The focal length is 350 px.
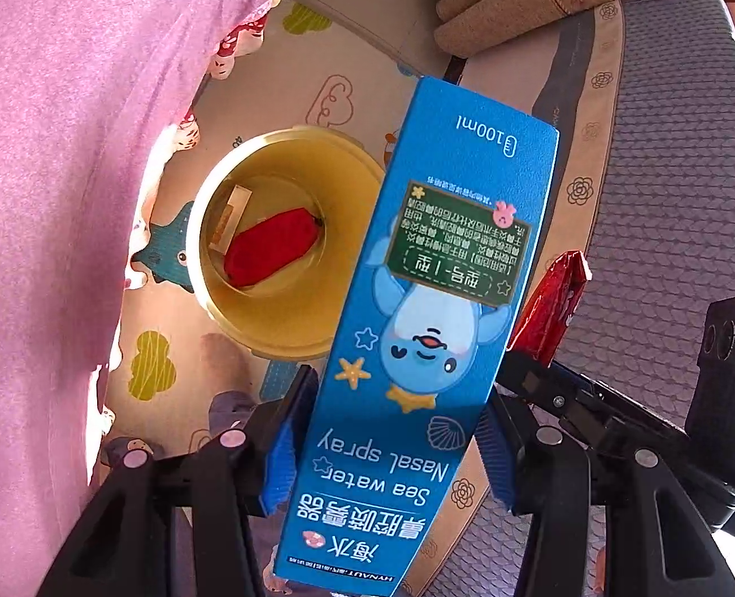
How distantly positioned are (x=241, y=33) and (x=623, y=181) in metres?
0.519

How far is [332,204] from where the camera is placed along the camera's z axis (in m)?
0.599

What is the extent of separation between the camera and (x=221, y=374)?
2.125 ft

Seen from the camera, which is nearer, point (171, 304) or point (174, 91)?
point (174, 91)

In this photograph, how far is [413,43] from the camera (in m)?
0.675

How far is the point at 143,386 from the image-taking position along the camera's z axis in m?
0.571

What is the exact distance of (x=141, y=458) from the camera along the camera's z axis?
0.068m

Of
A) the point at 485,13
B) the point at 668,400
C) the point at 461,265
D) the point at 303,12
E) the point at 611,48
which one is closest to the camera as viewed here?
the point at 461,265

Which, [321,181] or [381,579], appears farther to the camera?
[321,181]

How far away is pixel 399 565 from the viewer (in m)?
0.089

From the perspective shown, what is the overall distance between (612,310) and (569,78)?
14.11 inches

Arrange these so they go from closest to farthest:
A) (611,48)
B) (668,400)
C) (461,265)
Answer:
(461,265) → (668,400) → (611,48)

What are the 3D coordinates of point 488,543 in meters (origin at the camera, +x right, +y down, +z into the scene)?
(0.128, 0.275, 0.298)

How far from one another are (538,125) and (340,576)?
0.513ft

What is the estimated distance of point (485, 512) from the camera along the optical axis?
0.318 meters

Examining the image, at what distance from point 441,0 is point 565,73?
432 millimetres

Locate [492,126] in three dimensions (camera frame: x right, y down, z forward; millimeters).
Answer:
(34, -48, 83)

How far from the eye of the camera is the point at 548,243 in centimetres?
35.8

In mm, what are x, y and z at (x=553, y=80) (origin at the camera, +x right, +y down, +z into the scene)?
(285, -338, 402)

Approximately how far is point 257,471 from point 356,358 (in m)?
0.038

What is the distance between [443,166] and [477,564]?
41.2 cm

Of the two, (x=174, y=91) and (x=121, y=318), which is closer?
(x=174, y=91)

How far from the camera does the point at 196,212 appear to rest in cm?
33.8
